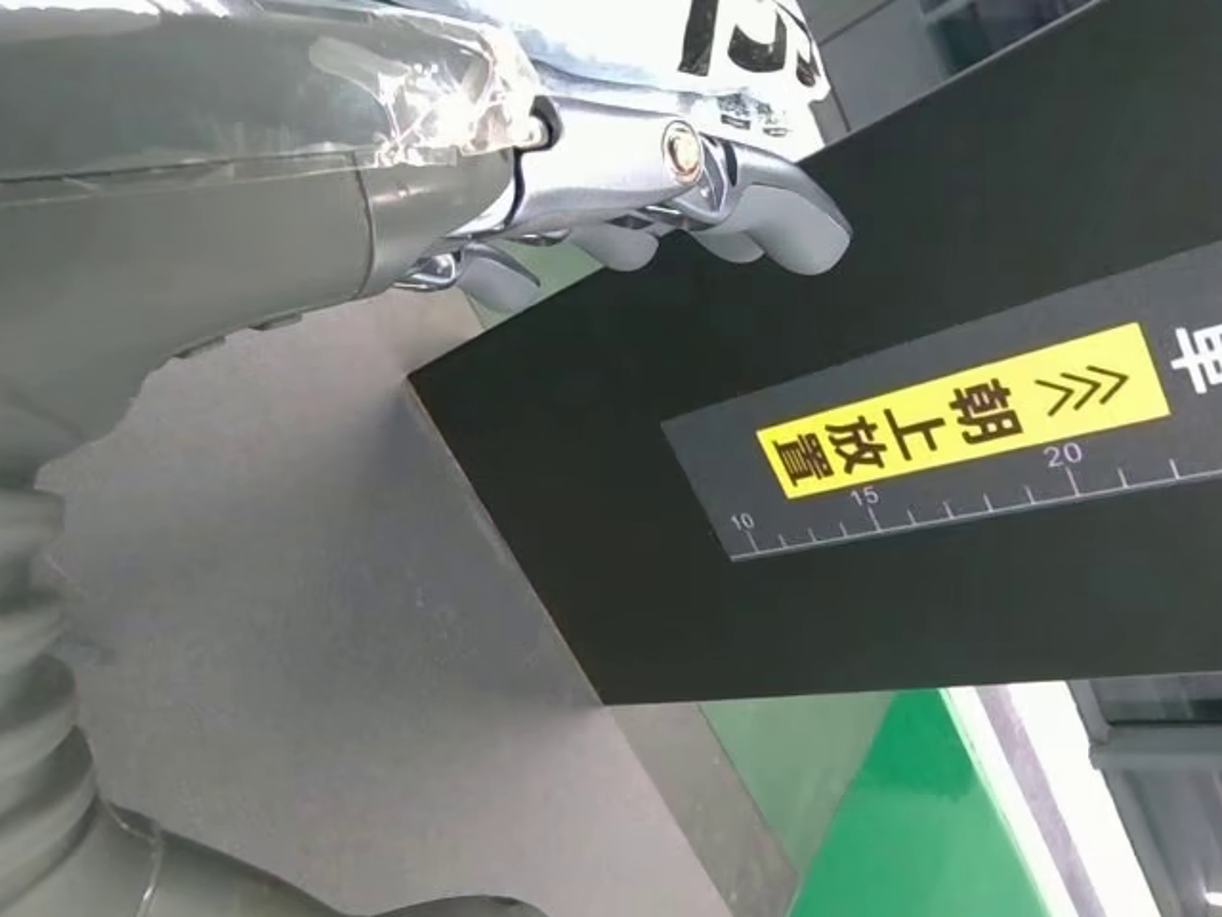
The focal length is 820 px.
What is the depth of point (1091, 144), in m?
0.137
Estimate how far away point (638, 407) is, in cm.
21.5
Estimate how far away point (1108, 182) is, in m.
0.138
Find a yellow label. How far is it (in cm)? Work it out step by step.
Pixel: (1072, 390)
Edge pixels: (770, 464), (1153, 368)
Apparent size = √((1153 - 770)² + (464 - 368)²) = 395 px
True size ≈ 8.1 cm
Depth = focal length × true size / apparent size = 820 × 8.1 / 395 = 16.8 cm
